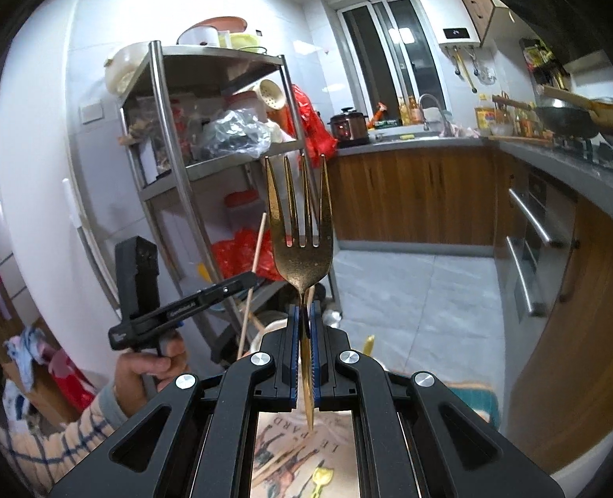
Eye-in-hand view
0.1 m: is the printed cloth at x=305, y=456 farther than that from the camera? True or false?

True.

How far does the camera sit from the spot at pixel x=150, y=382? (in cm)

20.5 cm.

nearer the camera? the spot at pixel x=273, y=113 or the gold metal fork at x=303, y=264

The gold metal fork at x=303, y=264.

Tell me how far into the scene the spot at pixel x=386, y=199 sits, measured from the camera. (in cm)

155.1 cm.

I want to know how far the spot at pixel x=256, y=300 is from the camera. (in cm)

74.6 cm.

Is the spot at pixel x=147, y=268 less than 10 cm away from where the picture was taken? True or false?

False.

